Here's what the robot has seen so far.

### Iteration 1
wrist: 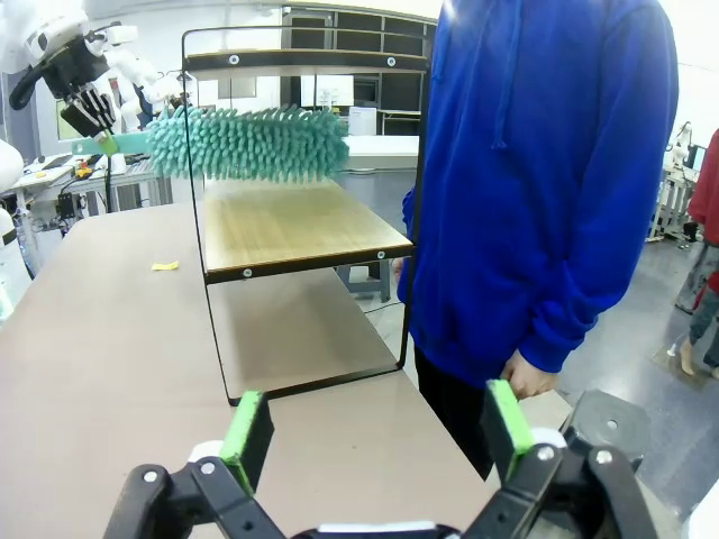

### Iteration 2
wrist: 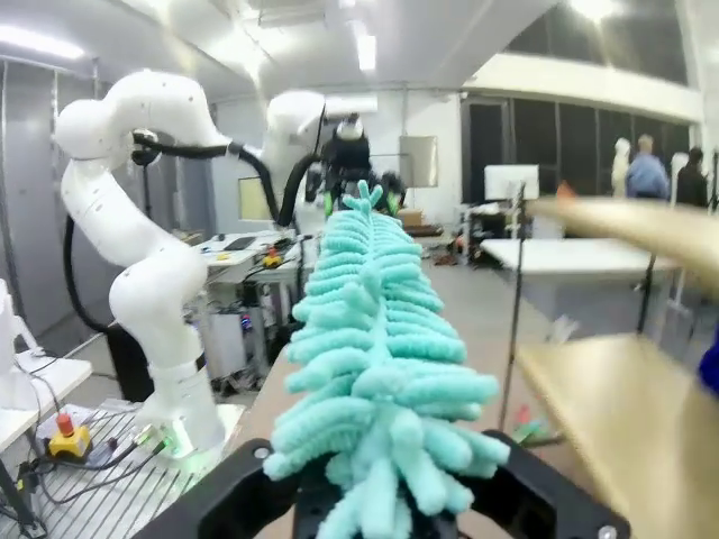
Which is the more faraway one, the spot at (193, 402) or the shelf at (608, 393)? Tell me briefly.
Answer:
The more distant is the spot at (193, 402).
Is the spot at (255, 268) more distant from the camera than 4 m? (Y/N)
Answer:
N
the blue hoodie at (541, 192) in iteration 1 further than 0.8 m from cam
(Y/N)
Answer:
N
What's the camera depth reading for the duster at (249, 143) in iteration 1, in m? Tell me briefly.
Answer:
Estimated at 0.51 m.
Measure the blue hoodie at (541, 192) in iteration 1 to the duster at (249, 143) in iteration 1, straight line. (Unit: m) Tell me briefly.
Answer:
About 0.38 m, straight-line.
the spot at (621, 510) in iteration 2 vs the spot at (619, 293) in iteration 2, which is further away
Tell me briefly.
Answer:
The spot at (619, 293) in iteration 2 lies farther out.
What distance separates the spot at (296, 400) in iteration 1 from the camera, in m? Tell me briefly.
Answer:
0.43 m.
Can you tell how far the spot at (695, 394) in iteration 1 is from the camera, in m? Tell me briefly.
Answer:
It's 1.50 m away.
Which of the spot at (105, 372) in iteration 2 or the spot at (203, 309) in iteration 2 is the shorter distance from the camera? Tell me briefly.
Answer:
That would be the spot at (203, 309) in iteration 2.
